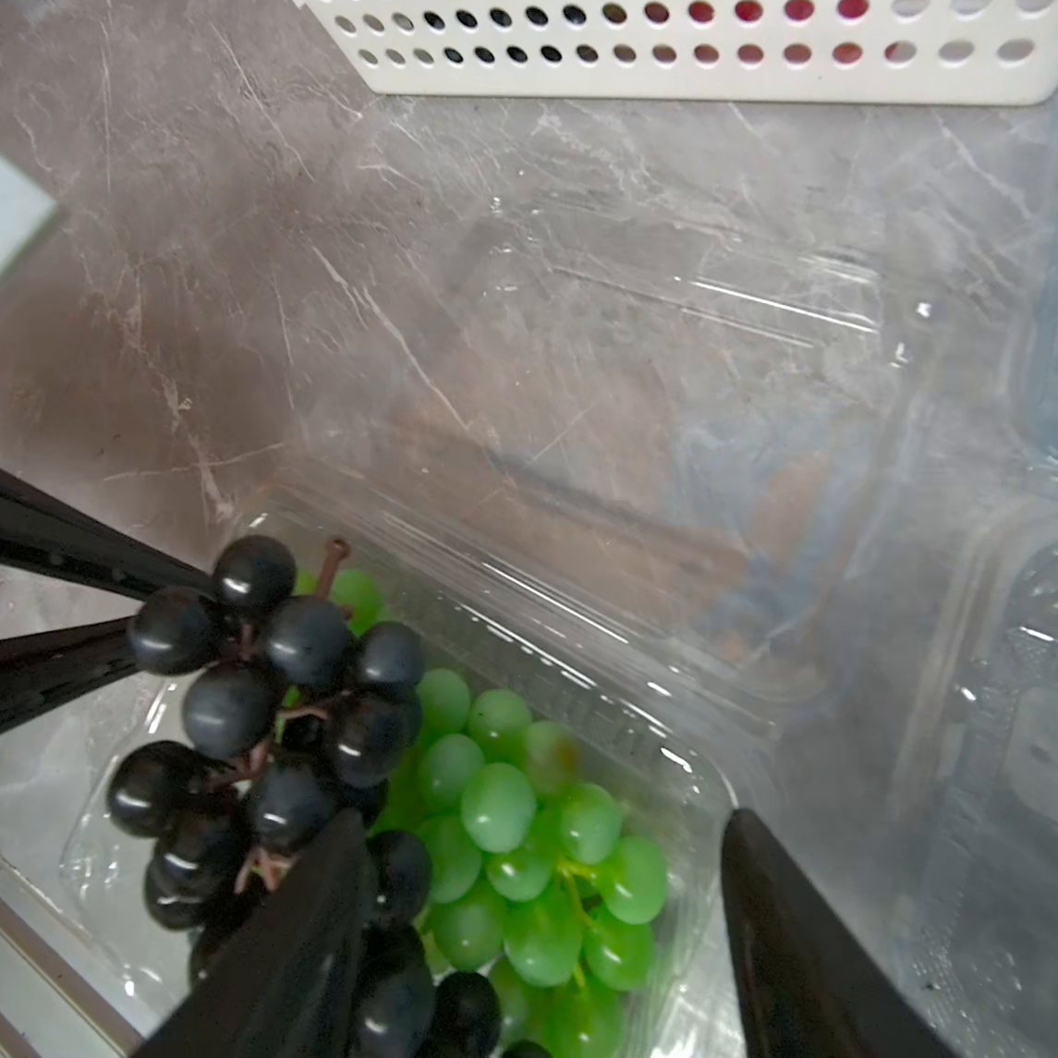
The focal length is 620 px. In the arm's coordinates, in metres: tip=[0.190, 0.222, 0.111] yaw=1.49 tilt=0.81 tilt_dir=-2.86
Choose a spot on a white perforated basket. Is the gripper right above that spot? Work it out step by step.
White perforated basket: at (650, 24)
Spot straight below the gripper: (664, 768)
Gap right in the image ≈ 0.012 m (measured in the arm's xy plane; from this camera angle, the point appears left of the landing spot)
Gap up in the image ≈ 0.223 m
Image right, in the arm's axes = (cos(yaw), sin(yaw)) = (cos(1.49), sin(1.49)) = (0.081, 0.997)
Image up, in the arm's axes = (-sin(yaw), cos(yaw)) = (-0.997, 0.081)
Move = gap right * image right + gap up * image up = 0.012 * (0.081, 0.997) + 0.223 * (-0.997, 0.081) = (-0.221, 0.030) m
Target = tip + move = (0.190, 0.222) + (-0.221, 0.030) = (-0.031, 0.252) m
Length of the move = sqrt((-0.221)^2 + 0.030^2) = 0.223 m
Lined up (within 0.02 m)? 0.223 >= 0.02, so no
